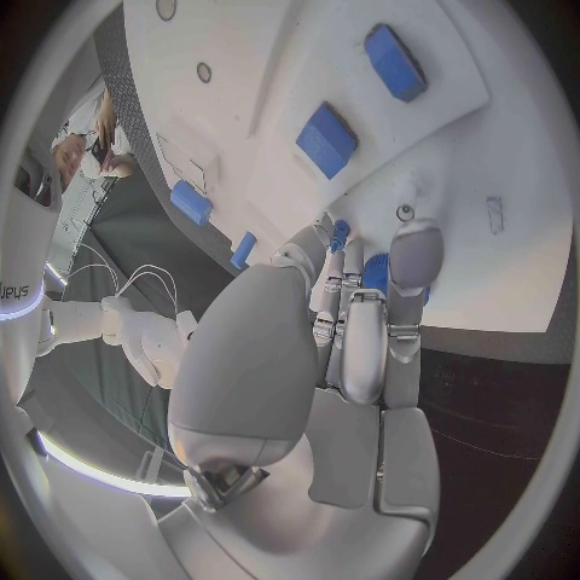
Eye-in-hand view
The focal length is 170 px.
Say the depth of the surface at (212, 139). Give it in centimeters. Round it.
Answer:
11 cm from the camera.
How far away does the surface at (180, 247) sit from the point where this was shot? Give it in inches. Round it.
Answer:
The depth is 37 in.
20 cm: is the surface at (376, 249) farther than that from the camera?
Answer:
no
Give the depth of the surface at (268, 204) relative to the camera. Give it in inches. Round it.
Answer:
The depth is 6 in.
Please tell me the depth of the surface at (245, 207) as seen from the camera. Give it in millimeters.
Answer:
Estimated at 166 mm.
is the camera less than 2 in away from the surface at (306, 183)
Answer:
no
